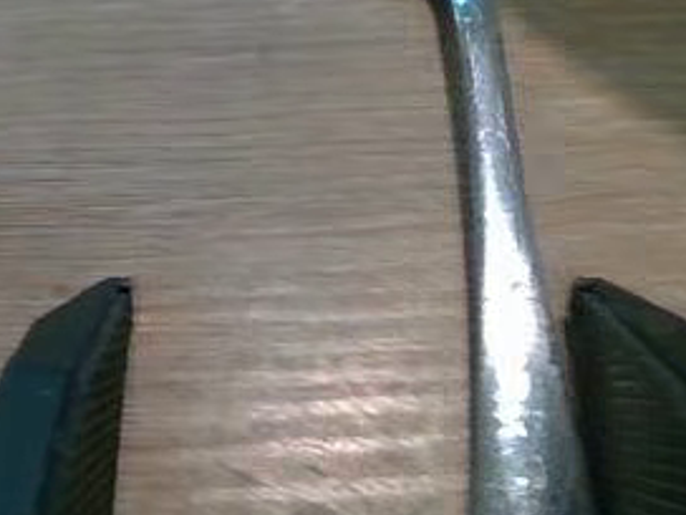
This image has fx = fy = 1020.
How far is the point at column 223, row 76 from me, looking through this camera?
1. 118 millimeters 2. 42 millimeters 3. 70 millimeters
1.
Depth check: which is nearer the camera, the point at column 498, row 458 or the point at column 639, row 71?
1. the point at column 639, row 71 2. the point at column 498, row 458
2.
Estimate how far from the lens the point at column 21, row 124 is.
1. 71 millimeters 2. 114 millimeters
2.
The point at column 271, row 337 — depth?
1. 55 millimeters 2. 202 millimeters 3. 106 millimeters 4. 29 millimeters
3.
